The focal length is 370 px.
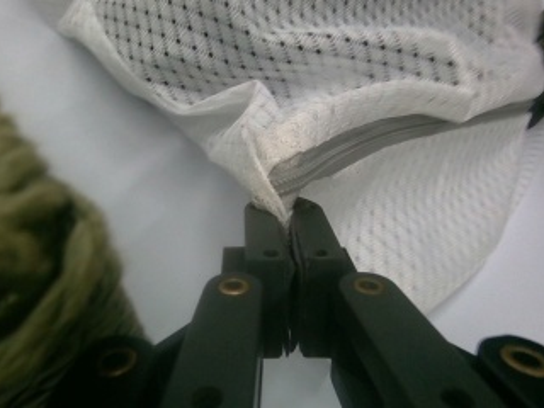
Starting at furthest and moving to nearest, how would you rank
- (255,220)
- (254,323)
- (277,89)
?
(277,89) → (255,220) → (254,323)

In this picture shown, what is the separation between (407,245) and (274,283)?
10.9 cm

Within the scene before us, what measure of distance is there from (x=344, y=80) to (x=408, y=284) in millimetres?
93

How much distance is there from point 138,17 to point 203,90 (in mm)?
43

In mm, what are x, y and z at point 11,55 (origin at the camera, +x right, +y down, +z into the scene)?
(-155, -89, 206)

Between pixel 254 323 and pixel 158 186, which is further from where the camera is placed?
pixel 158 186

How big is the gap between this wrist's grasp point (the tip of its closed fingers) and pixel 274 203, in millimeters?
8

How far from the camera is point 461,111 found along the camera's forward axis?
0.165 meters

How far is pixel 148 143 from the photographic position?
196 mm

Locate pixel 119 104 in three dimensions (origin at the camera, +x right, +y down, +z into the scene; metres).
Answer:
(-0.088, -0.057, 0.205)

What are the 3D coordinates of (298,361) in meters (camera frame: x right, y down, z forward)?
(0.011, 0.065, 0.153)

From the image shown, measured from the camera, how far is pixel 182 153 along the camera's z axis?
19.8cm

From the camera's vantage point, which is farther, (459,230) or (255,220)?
(459,230)

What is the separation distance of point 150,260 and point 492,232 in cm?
17.2

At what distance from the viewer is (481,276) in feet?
0.633

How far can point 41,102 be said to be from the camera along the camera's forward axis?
0.633 ft

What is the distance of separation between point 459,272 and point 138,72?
0.179 metres

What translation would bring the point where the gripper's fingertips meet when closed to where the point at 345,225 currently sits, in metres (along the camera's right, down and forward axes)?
(0.030, 0.003, 0.051)

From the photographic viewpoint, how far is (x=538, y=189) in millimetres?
236

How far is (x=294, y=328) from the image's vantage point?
8.5cm

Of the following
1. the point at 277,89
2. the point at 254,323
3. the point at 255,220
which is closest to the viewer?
the point at 254,323

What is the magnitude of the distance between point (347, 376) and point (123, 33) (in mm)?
167

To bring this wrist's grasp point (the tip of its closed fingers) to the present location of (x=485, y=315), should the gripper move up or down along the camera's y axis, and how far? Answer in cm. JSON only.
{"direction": "down", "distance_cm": 4.6}

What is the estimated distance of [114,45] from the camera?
0.543 ft

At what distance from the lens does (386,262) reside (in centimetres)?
16.7

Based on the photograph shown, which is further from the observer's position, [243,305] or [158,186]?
[158,186]

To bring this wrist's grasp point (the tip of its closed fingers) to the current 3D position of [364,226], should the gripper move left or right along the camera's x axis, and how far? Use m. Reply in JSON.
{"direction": "right", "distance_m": 0.039}
